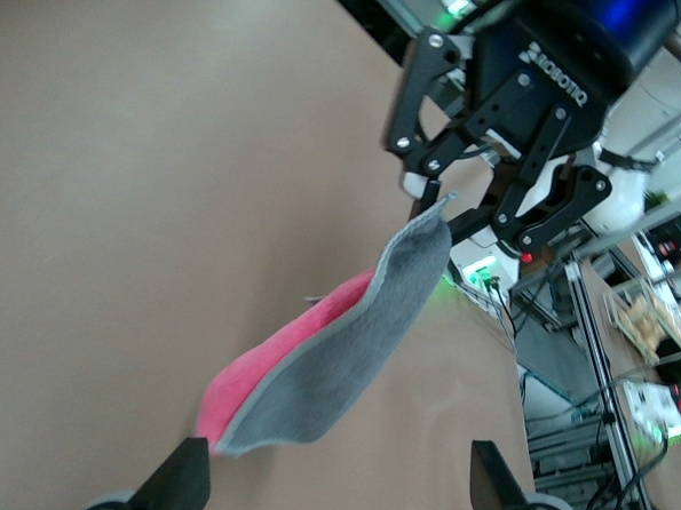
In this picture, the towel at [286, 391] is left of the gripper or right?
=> left
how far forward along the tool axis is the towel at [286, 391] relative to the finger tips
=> 9.4 centimetres
